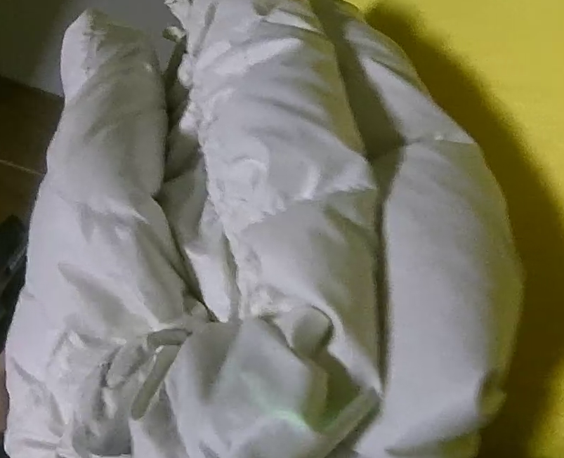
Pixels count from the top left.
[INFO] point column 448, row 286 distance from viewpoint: 83 millimetres
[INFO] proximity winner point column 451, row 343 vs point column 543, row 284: point column 451, row 343
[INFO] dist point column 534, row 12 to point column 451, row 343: 190 millimetres
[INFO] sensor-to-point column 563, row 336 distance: 116 millimetres
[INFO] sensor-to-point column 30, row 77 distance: 1693 millimetres
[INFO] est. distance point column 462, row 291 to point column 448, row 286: 3 millimetres
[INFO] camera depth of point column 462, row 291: 82 millimetres
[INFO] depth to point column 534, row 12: 172 millimetres
